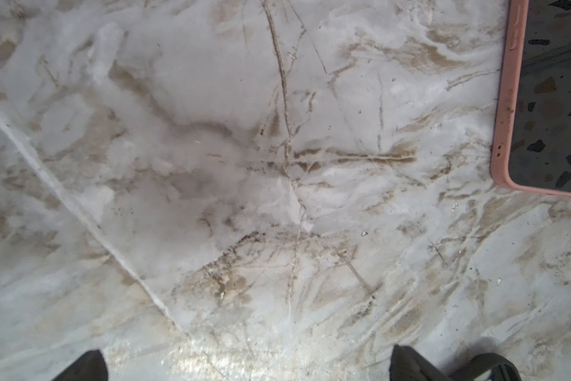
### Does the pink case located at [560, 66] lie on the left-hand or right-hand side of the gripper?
right

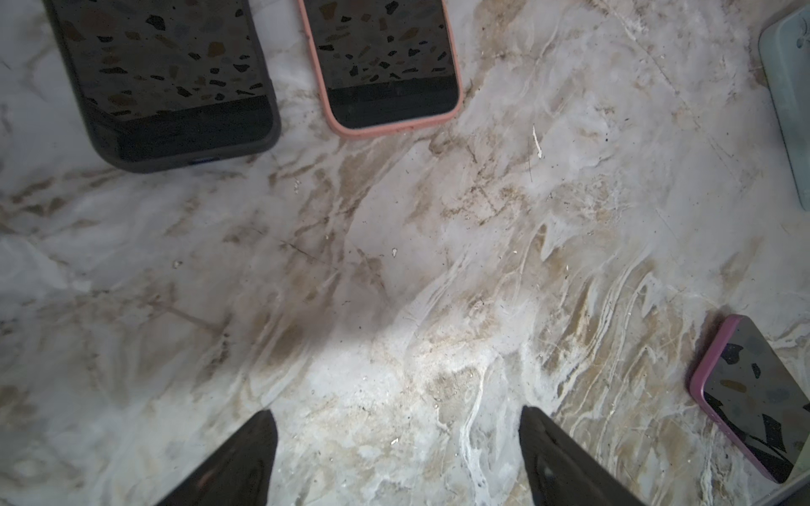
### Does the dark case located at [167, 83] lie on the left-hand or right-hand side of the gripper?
left

